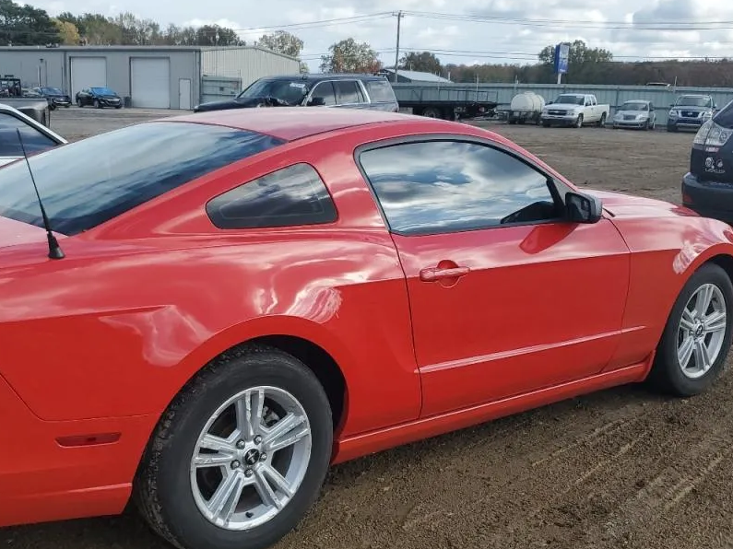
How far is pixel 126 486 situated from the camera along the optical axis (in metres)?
2.92

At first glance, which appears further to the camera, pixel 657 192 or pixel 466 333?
pixel 657 192

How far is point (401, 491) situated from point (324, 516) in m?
0.41

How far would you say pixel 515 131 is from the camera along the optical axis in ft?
121

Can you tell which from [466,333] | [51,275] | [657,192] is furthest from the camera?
[657,192]

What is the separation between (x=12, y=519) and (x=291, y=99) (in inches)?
612

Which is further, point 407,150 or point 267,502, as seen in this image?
point 407,150

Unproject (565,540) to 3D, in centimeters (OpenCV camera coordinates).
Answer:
(75, 101, 353)

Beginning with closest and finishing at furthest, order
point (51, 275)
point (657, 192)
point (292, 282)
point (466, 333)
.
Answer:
1. point (51, 275)
2. point (292, 282)
3. point (466, 333)
4. point (657, 192)

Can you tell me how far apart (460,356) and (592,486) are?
839 mm

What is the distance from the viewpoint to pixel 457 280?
3.79m

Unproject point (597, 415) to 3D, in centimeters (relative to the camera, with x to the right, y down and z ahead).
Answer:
(121, 74, 493)

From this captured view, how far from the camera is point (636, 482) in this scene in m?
4.11

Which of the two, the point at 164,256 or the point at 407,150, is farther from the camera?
the point at 407,150

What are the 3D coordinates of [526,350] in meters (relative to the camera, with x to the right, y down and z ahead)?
(0.69, 0.33, 4.13)

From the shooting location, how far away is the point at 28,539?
330 cm

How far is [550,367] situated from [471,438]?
21.7 inches

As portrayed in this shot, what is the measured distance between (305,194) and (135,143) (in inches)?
34.3

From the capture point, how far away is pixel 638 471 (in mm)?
4228

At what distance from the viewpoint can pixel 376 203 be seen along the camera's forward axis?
145 inches

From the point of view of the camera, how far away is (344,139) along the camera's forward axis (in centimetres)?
371

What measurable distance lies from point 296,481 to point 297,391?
13.9 inches

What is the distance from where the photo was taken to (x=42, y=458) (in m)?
2.75
